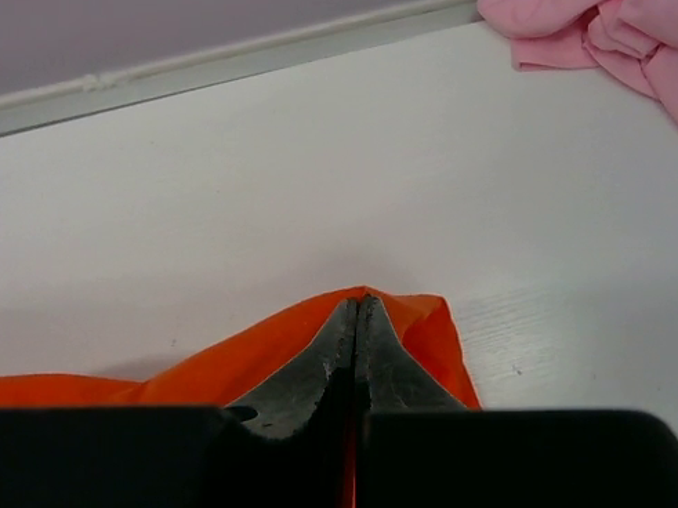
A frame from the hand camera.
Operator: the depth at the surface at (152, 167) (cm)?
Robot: 42.0 centimeters
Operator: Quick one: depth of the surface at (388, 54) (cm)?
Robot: 41.6 centimeters
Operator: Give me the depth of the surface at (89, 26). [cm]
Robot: 39.6 centimeters
